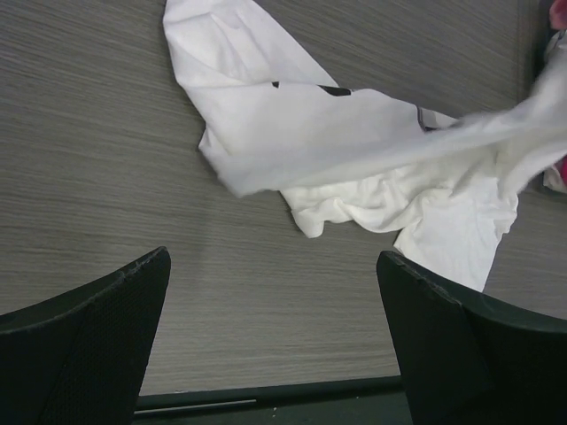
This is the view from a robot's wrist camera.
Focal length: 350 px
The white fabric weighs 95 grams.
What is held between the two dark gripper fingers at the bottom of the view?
Nothing
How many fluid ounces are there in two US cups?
There are 16 US fluid ounces in two US cups.
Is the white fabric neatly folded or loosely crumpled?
The white fabric is loosely crumpled.
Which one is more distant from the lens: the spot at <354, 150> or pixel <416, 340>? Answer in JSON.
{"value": "spot at <354, 150>"}
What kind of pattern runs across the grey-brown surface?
Streaky wood-like grain
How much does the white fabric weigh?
The white fabric weighs 95 grams.
